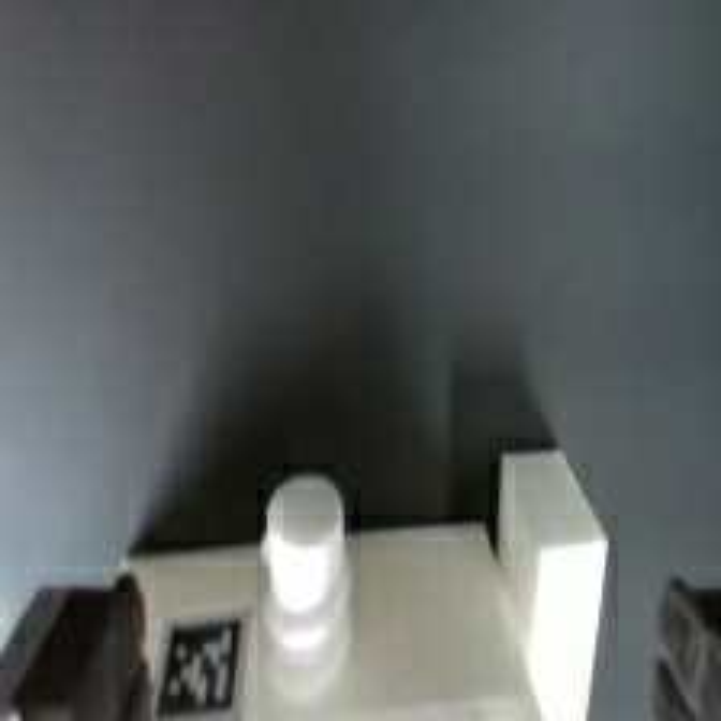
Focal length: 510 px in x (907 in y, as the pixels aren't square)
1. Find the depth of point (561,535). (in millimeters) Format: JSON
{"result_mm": 147}
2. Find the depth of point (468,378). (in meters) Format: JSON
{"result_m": 0.164}
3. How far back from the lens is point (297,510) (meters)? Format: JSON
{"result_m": 0.134}
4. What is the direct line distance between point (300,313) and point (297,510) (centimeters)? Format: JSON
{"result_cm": 3.6}
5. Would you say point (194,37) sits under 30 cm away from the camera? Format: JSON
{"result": true}
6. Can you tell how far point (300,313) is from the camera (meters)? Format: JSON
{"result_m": 0.153}
